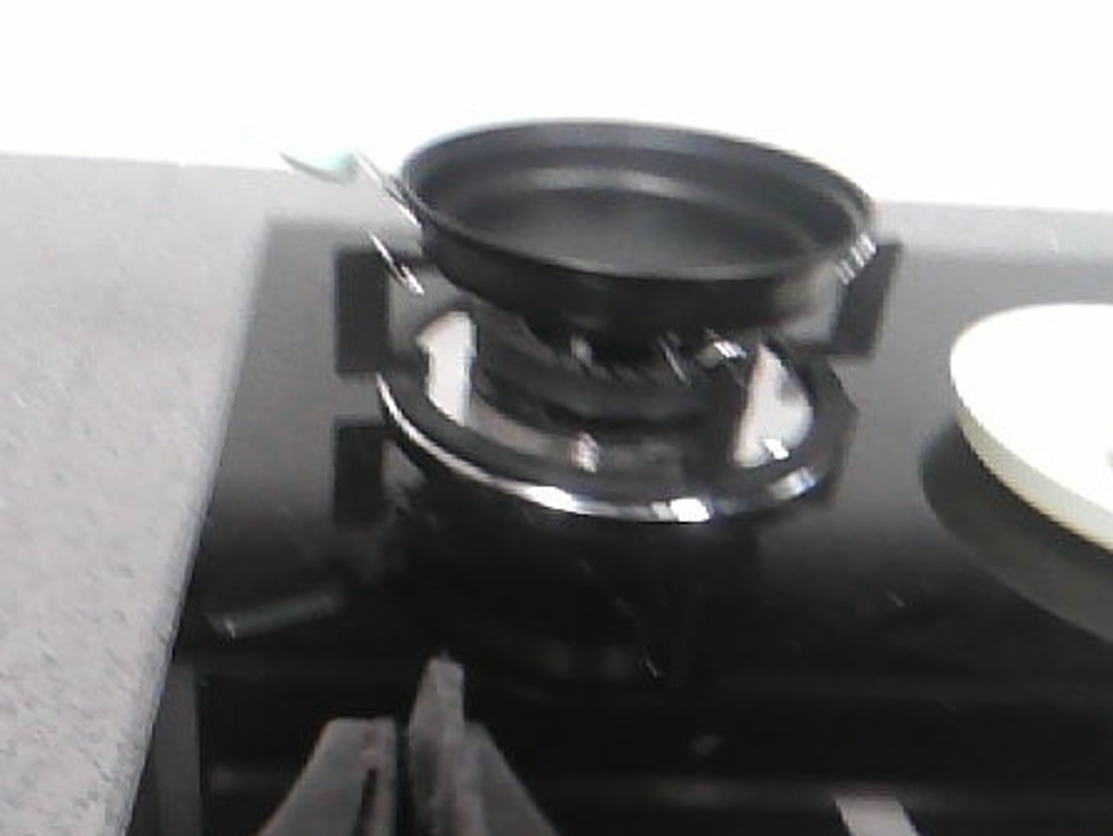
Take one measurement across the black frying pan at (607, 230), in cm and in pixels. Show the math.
Actual size ≈ 14.6 cm
Edge pixels: (422, 232), (864, 232)
Size in pixels = 864 - 422 = 442 px
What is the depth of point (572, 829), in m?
0.299
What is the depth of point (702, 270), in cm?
36.5
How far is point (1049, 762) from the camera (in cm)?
32.6
